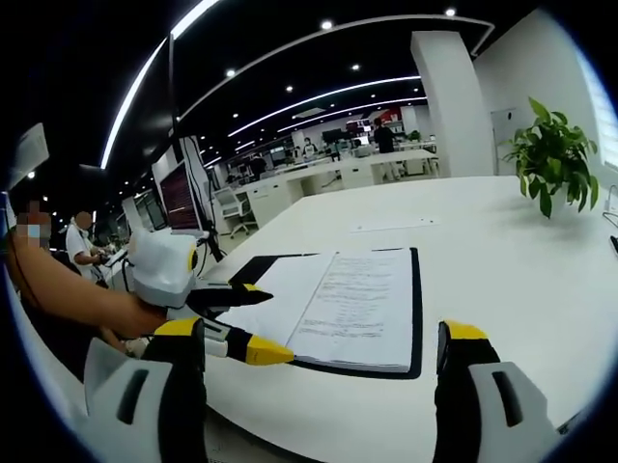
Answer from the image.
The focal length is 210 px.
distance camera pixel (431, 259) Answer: About 15.2 inches.
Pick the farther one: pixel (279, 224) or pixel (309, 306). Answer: Pixel (279, 224).
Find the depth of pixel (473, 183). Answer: It's roughly 29.9 inches from the lens.
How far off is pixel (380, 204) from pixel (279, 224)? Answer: Looks like 17.7 inches.
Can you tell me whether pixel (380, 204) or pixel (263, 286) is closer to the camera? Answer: Pixel (263, 286) is closer.
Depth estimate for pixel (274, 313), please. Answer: Roughly 14.3 inches.
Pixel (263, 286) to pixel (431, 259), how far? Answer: approx 15.3 inches
